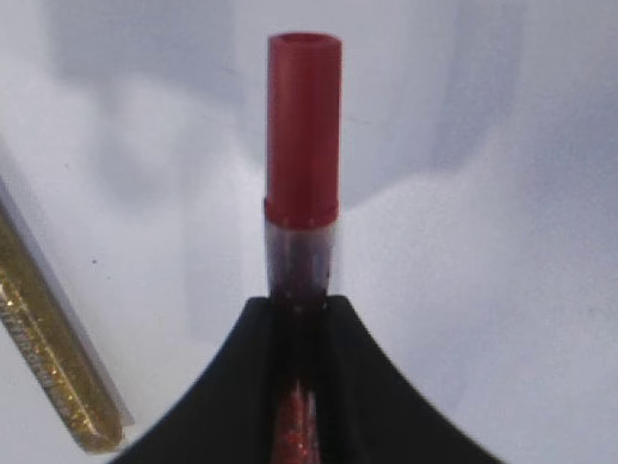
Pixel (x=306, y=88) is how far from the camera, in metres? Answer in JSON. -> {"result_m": 0.092}
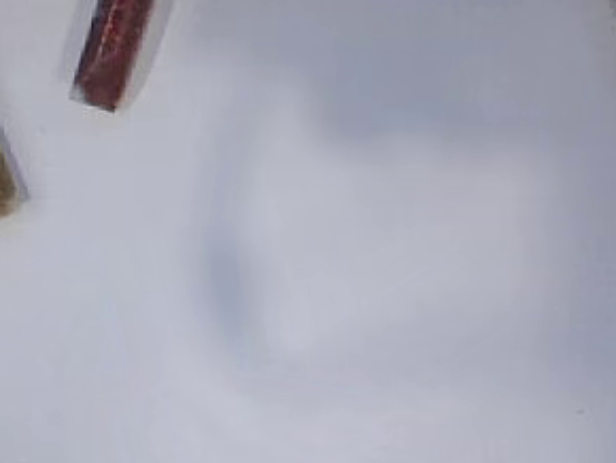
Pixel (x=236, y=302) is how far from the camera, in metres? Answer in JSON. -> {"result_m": 0.310}
